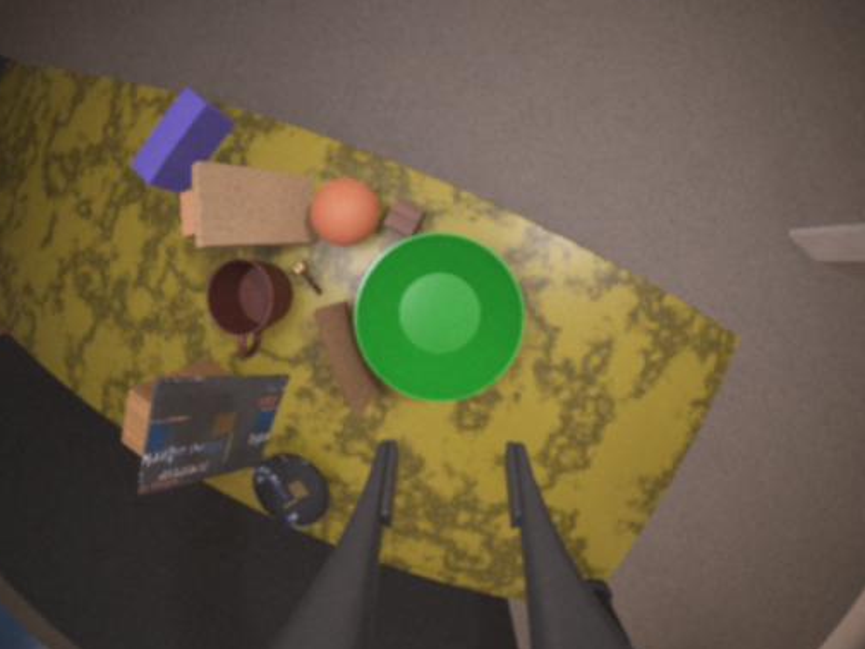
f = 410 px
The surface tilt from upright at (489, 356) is 33°.
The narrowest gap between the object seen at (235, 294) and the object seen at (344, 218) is 0.065 m.
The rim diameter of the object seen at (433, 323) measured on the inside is 0.169 m.
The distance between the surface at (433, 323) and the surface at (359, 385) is 0.116 m.
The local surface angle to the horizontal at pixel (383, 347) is 57°.
